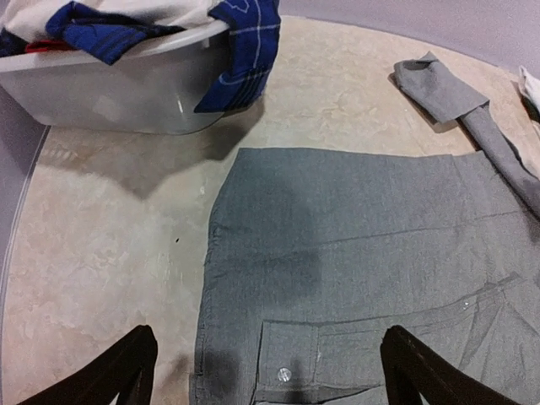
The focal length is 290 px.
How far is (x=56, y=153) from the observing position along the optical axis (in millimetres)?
291

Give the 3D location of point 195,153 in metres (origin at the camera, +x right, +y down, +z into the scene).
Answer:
(-0.079, -0.049, 0.302)

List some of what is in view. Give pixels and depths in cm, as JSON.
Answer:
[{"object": "garment", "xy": [354, 228], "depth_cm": 27.2}]

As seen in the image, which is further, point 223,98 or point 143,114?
point 143,114

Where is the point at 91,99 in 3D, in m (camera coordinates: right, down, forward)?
(-0.172, -0.096, 0.233)

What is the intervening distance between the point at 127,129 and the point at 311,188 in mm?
211

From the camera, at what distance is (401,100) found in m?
0.36

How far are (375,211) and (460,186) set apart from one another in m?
0.13

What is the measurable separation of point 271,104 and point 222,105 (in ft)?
0.34

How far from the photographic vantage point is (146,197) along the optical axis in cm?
27.7

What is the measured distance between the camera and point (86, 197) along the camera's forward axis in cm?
27.2

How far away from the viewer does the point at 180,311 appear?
0.772 ft

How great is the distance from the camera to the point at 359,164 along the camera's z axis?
1.005ft

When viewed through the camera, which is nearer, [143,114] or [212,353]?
[212,353]

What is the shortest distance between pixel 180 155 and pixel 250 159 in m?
0.08

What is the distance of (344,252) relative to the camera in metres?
0.26

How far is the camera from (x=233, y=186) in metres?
0.28
